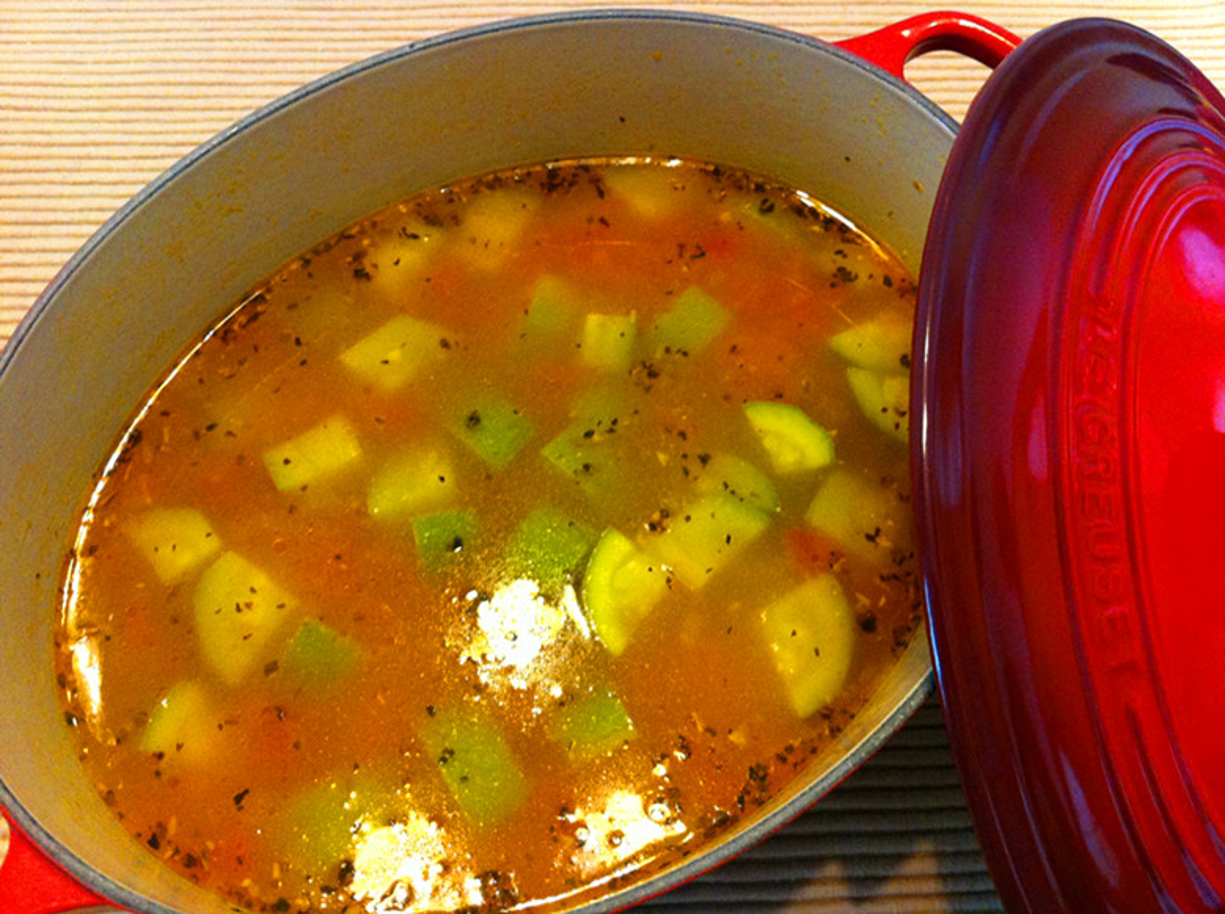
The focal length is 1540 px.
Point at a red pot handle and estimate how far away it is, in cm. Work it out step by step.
Position in the image: (932, 40)
Edge pixels: (839, 46), (1016, 36)
Span in pixels = √((1016 - 839)² + (46 - 36)²) = 177 px
Real span ≈ 5.8 cm
Depth = focal length · real span / span in pixels = 1540 · 5.8 / 177 = 50.5 cm
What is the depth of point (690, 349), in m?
0.545
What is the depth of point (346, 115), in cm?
53.9
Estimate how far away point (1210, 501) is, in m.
0.415
